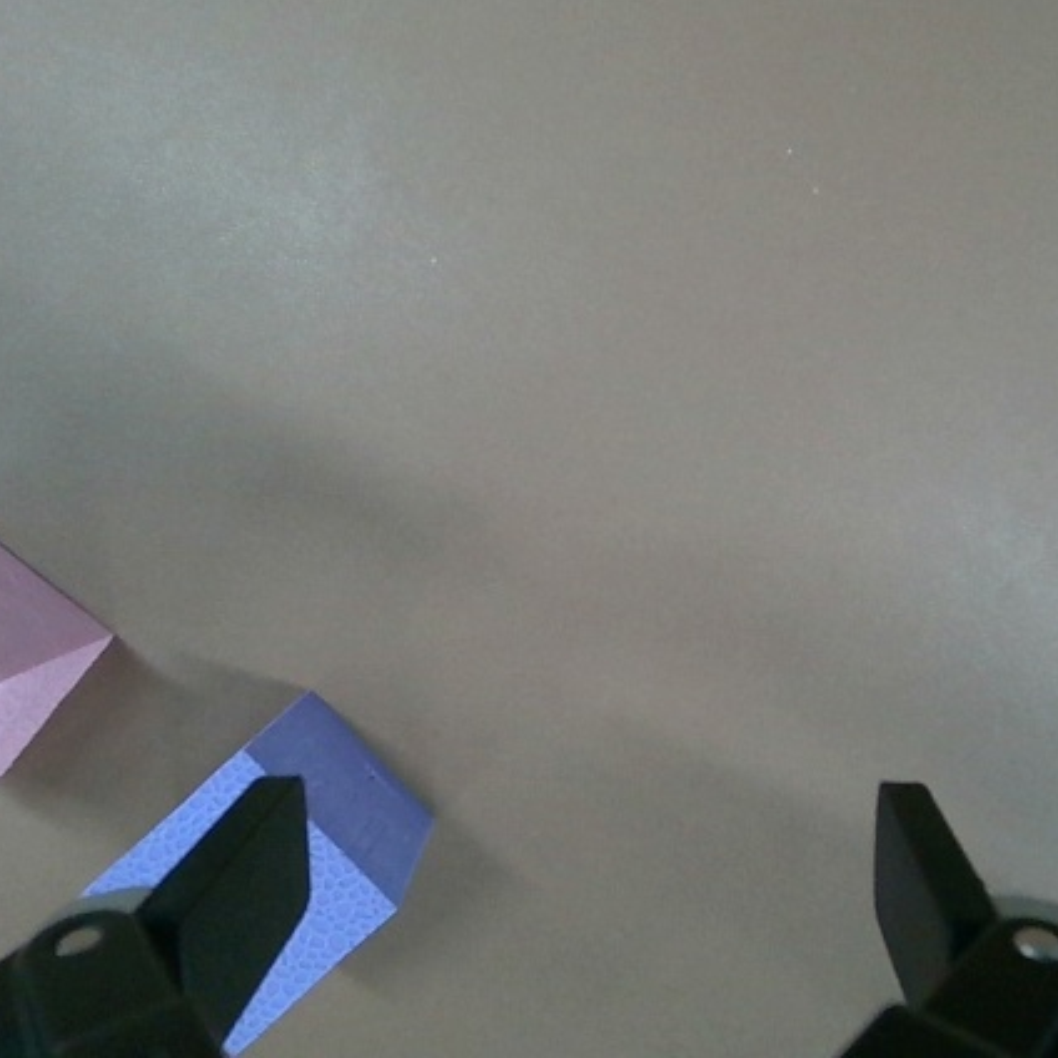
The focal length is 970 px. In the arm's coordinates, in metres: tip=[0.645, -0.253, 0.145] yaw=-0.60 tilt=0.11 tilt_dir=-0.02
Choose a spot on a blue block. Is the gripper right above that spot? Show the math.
Blue block: pixel (370, 827)
Where the gripper would land: (578, 650)
Offset right in the image ≈ -0.062 m
Offset up in the image ≈ -0.042 m
Image right, in the arm's axes = (cos(yaw), sin(yaw)) = (cos(-0.60), sin(-0.60)) = (0.825, -0.565)
Image up, in the arm's axes = (-sin(yaw), cos(yaw)) = (0.565, 0.825)
Move = offset right × image right + offset up × image up = -0.062 × (0.825, -0.565) + (-0.042) × (0.565, 0.825) = (-0.075, 0.000) m
Target = tip + move = (0.645, -0.253) + (-0.075, 0.000) = (0.570, -0.253) m
Length of the move = √((-0.075)² + 0.000²) = 0.075 m
Lined up (within 0.02 m)? 0.075 ≥ 0.02, so no
